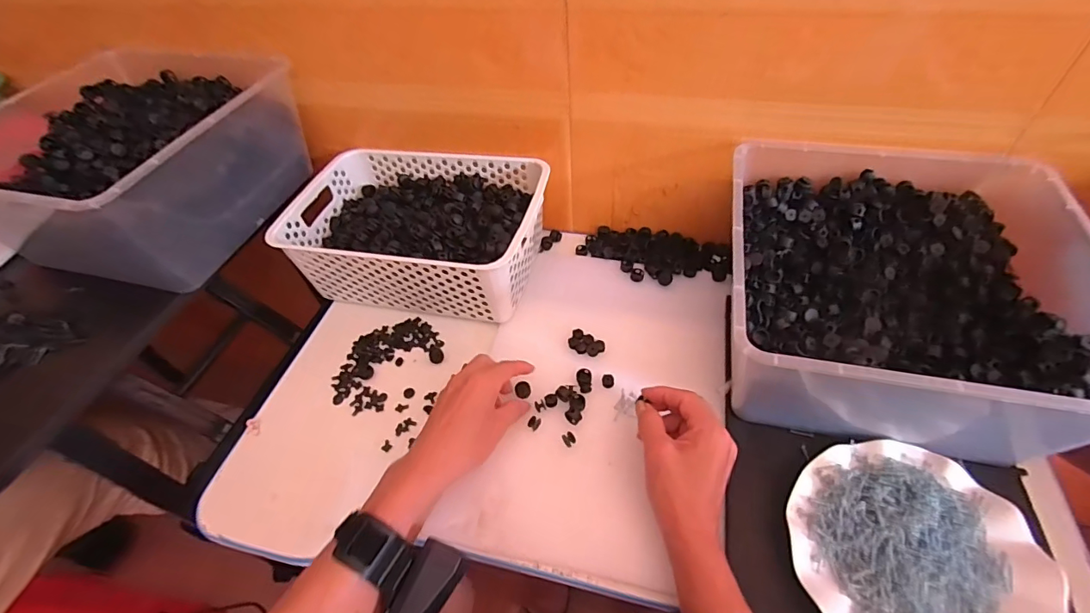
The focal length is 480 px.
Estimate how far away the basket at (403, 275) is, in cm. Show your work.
Endpoints: (272, 223), (535, 257)
Real size ≈ 34.7 cm
Apparent size = √((535 - 272)² + (257 - 223)²) = 265 px
Depth = focal length × real size / apparent size = 480 × 34.7 / 265 = 62.9 cm
